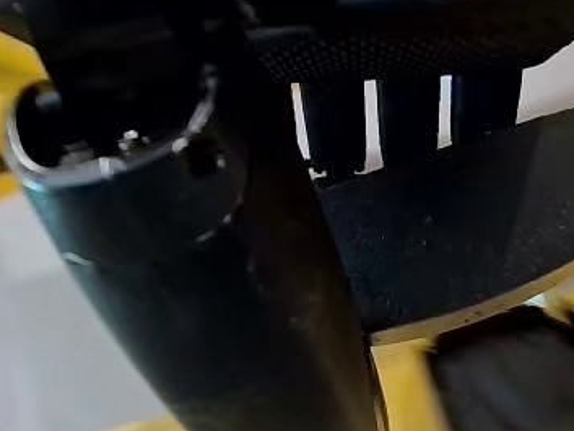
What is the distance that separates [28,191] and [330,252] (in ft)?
0.123

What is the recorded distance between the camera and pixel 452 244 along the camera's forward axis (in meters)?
0.083

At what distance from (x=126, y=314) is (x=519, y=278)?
0.064m

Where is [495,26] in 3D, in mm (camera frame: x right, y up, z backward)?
(26, 24, -60)

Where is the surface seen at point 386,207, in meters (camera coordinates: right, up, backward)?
(0.017, 0.002, -0.085)

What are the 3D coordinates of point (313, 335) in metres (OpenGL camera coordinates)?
(0.004, -0.017, -0.068)

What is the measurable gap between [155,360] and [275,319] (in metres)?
0.017

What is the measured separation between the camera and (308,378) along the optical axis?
0.229ft

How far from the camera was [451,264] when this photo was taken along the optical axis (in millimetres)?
82

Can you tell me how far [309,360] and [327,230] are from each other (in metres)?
0.019

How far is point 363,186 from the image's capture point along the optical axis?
0.282 feet

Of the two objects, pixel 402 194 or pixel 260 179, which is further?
pixel 402 194

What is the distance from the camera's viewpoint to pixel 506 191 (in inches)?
3.29

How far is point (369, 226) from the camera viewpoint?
85 millimetres

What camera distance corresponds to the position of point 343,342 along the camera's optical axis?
0.238 feet

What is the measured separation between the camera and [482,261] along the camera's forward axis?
0.082 metres

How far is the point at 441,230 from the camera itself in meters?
0.083

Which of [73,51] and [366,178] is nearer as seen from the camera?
[73,51]

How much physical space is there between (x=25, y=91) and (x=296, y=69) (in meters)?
0.033
